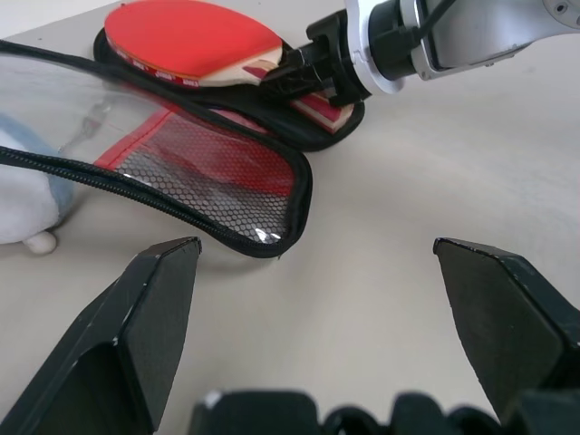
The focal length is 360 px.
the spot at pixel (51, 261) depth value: 196 mm.
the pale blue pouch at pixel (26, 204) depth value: 177 mm.
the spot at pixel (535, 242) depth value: 245 mm.
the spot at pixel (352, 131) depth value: 297 mm.
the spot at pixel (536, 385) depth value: 63 mm.
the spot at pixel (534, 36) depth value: 181 mm.
